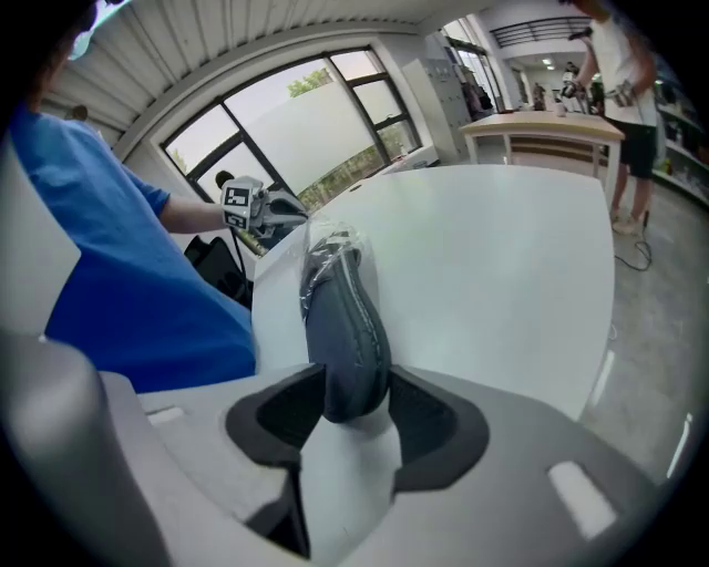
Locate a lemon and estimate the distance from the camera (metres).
No lemon visible
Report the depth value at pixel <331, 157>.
2.091 meters
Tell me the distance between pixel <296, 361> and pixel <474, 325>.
0.202 meters
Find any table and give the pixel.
<499, 260>
